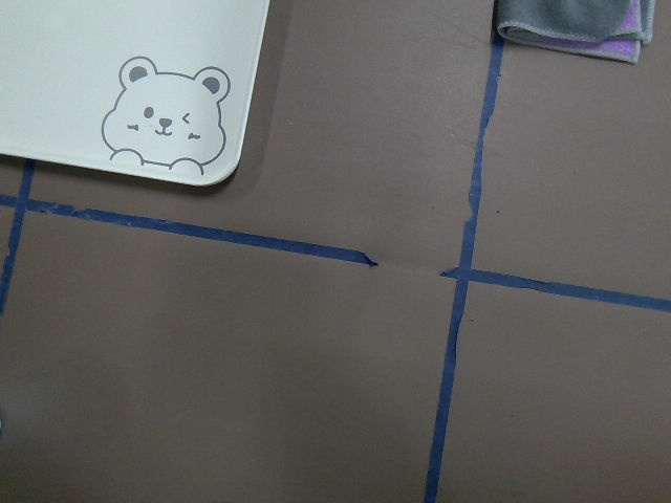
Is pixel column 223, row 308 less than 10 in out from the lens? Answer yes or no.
no
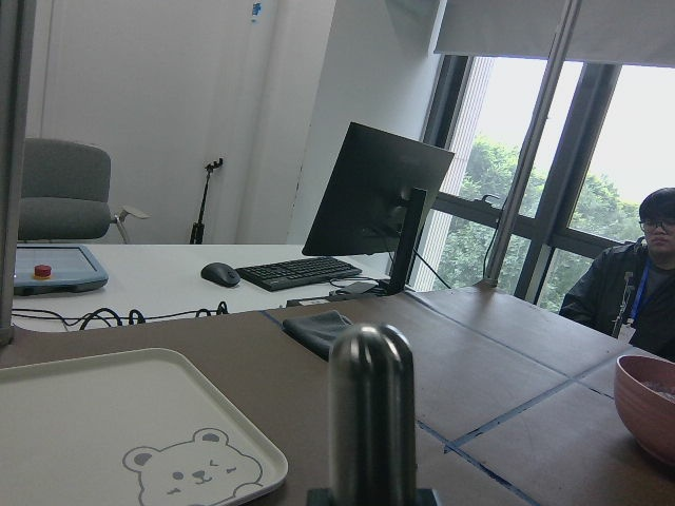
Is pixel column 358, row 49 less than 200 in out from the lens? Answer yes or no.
yes
